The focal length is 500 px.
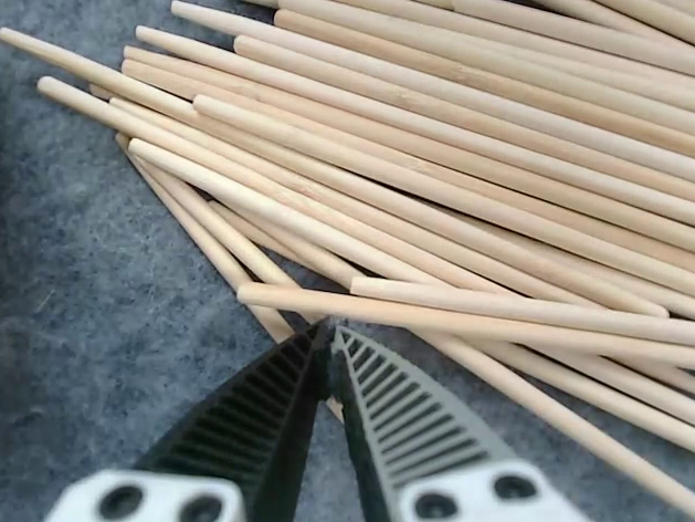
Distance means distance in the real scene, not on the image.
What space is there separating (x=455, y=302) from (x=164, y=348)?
8.0 cm

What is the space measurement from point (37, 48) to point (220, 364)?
102 millimetres

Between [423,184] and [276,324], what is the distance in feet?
0.17

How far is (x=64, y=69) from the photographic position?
0.14 metres

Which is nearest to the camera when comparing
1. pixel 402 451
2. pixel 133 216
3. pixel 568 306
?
pixel 402 451

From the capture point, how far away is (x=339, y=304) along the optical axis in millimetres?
121

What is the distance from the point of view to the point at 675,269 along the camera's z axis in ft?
0.41

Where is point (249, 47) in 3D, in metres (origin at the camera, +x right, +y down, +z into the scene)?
(-0.026, -0.057, 0.134)

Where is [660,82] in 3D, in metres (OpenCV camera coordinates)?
(0.082, -0.047, 0.130)

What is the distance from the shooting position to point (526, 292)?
0.13 meters

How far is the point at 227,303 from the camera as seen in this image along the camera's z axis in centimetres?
13.8

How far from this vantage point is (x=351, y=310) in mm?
121

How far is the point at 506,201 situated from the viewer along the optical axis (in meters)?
0.13

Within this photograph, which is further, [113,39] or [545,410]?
[113,39]

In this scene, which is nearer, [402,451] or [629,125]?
[402,451]

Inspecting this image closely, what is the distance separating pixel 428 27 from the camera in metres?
0.14

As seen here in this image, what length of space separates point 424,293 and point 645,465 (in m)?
0.07

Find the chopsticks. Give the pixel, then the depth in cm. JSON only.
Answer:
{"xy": [438, 162], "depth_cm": 12.8}
